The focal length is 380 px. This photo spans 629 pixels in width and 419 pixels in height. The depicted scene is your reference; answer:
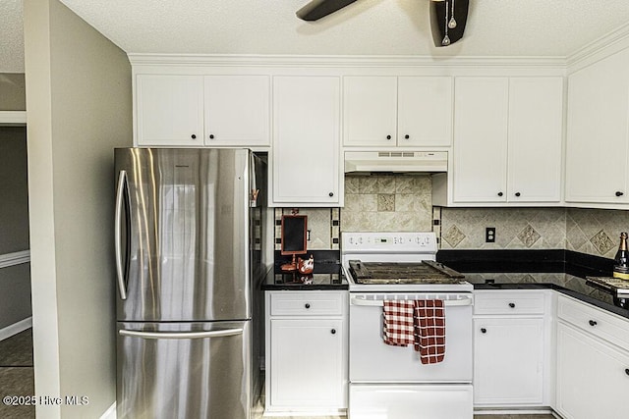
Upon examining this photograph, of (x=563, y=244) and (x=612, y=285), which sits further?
(x=563, y=244)

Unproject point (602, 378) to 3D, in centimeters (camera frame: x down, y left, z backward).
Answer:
(88, -151, -199)

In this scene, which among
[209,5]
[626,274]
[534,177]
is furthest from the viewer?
[534,177]

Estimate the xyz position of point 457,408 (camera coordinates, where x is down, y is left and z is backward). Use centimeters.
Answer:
(122, -87, -233)

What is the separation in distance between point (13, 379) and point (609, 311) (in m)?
3.98

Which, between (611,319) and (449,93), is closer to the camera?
(611,319)

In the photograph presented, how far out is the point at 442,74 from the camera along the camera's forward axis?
2627 millimetres

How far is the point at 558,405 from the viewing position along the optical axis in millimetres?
2367

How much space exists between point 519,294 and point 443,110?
1311 millimetres

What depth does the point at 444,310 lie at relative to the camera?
90.7 inches

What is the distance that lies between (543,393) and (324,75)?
2531 millimetres

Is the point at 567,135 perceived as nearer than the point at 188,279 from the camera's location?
No

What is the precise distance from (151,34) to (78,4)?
422 millimetres

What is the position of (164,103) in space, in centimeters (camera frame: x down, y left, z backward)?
(-72, 102, -259)

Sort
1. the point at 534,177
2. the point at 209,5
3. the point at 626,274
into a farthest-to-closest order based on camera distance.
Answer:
the point at 534,177 > the point at 626,274 > the point at 209,5

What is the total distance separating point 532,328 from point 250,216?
6.23 ft

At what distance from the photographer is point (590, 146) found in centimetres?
240

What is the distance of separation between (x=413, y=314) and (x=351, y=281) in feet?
1.41

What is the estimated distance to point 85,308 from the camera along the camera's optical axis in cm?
201

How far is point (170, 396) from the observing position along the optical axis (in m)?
2.14

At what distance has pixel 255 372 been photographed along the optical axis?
2.43m

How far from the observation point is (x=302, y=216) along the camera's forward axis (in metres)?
2.91

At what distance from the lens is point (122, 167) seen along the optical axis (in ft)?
6.90
